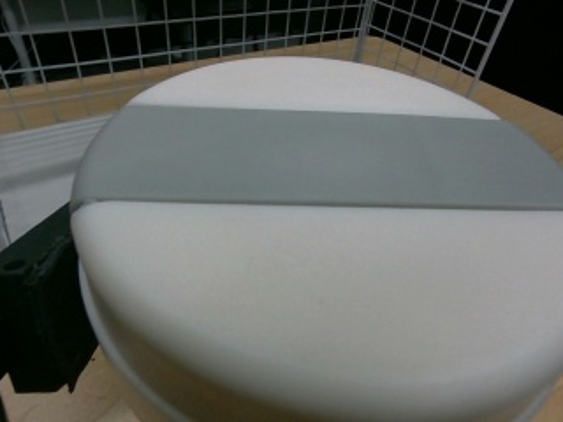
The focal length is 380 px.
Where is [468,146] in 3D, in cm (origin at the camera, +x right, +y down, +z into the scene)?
(3.9, -1.4, 8.0)

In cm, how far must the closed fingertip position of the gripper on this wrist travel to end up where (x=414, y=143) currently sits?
4.0

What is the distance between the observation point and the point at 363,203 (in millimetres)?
67

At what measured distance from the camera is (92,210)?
0.204 feet

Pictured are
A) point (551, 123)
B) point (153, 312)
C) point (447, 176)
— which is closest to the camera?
point (153, 312)

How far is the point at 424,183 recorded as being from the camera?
0.071m

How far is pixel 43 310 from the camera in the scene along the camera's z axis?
6.7 cm

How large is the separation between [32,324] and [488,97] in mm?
561

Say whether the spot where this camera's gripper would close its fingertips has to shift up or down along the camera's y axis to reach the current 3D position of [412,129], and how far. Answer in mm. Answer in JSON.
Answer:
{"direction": "up", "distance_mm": 20}

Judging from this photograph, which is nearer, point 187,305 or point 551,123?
point 187,305

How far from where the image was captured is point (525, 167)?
7.6 centimetres

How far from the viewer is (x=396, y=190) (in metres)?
0.069

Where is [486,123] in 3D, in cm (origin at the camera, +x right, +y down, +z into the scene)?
(4.6, -2.0, 8.6)

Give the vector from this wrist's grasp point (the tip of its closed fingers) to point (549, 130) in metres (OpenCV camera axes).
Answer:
(0.305, -0.096, 0.333)

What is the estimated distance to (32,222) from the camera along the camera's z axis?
0.233 m

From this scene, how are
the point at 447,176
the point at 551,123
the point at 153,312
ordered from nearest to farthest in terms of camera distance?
the point at 153,312, the point at 447,176, the point at 551,123

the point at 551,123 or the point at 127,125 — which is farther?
the point at 551,123

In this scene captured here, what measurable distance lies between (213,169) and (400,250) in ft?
0.116

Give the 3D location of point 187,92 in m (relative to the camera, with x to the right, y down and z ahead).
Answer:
(-0.021, -0.027, 0.087)

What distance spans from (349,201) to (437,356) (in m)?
0.028

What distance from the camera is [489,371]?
49mm

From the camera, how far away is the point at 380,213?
0.066 meters

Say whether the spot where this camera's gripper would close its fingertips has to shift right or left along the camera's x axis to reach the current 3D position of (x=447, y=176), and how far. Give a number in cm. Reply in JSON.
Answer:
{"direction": "right", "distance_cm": 2.2}

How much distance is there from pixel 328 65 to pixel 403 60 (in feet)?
1.783

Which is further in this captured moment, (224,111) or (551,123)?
(551,123)
